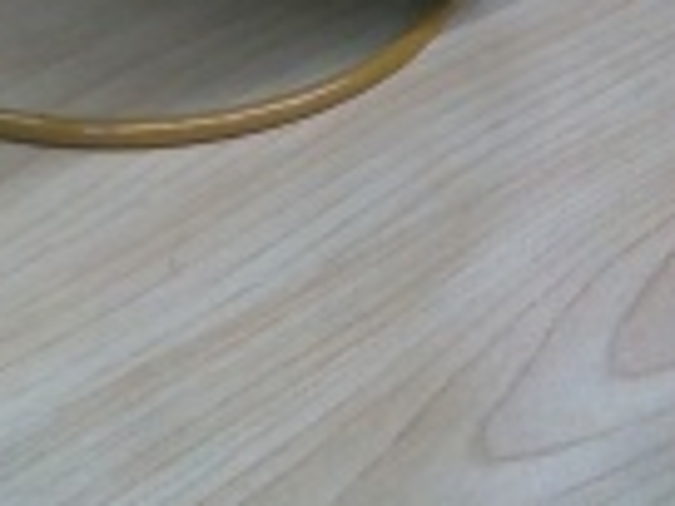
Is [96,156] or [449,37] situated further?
[449,37]

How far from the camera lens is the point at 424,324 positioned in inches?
7.26

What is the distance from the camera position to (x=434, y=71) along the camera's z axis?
23.6 centimetres

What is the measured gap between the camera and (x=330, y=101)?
0.225m

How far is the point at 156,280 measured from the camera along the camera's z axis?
18.9 centimetres

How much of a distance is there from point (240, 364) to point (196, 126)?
2.32 inches

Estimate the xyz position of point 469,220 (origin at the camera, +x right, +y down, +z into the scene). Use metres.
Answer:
(0.024, -0.006, 0.203)

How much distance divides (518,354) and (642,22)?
0.359ft

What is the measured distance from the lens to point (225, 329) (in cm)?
18.2

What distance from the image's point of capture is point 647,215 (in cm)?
20.6

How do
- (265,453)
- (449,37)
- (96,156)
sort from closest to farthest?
(265,453)
(96,156)
(449,37)

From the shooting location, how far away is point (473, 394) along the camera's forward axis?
17.5 centimetres

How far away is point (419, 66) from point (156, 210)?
7.2 centimetres

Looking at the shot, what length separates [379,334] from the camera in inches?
7.19

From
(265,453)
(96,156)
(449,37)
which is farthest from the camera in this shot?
(449,37)

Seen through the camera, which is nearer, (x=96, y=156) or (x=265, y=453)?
(x=265, y=453)

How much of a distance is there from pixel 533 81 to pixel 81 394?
0.121 meters

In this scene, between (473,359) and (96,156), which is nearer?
(473,359)

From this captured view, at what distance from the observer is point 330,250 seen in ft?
0.643

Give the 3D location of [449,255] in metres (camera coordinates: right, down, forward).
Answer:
(0.020, 0.000, 0.197)

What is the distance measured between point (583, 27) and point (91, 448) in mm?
152

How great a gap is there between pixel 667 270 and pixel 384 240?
5.0 centimetres

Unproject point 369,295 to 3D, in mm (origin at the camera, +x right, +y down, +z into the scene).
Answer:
(5, 7, 189)
